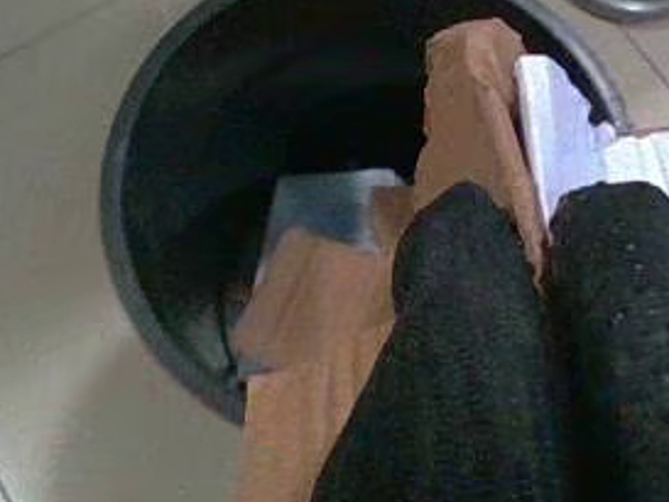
In camera coordinates, the point at (594, 138) has a depth of 12.0 centimeters.
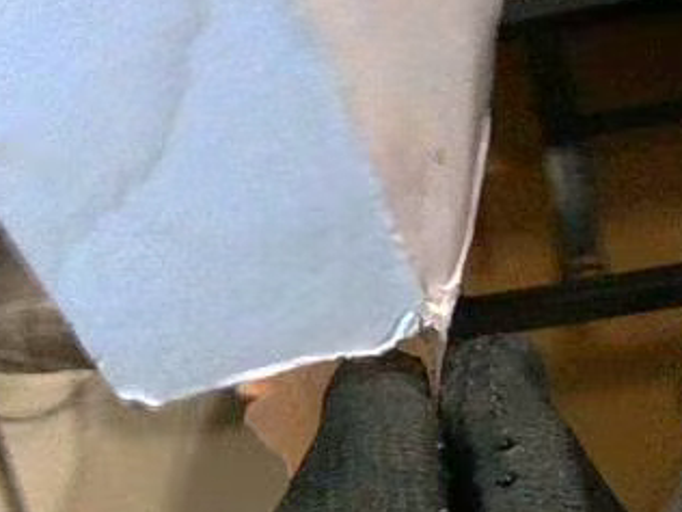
In camera coordinates, the point at (87, 18) has a depth of 7.6 centimeters.
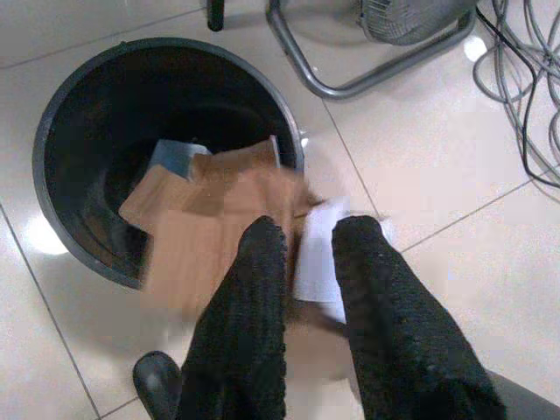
In camera coordinates, the point at (510, 255) has a depth of 74.8 centimeters.
